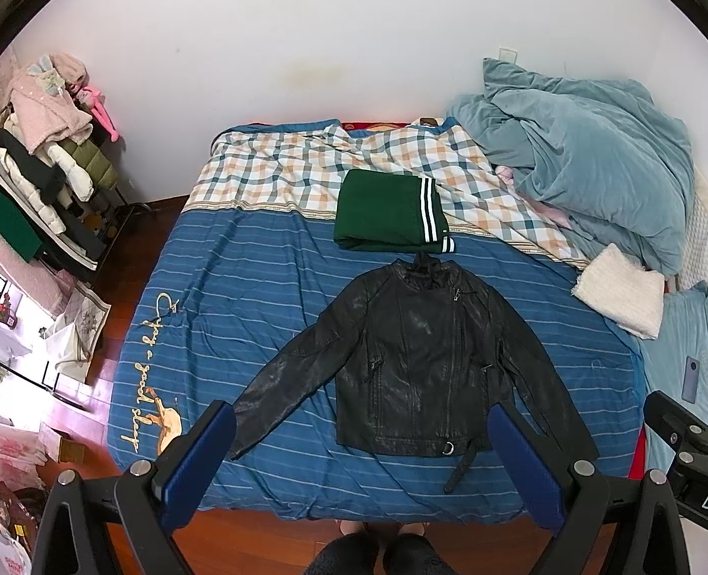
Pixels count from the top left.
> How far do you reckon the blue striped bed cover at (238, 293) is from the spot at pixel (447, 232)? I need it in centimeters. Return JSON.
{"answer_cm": 55.9}
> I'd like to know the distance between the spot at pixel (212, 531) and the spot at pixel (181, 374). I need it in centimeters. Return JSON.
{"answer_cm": 66.9}
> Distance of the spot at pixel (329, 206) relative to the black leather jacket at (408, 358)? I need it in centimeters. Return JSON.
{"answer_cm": 50.9}
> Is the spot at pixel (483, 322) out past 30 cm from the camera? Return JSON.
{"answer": true}
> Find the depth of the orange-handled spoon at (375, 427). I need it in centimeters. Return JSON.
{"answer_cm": null}
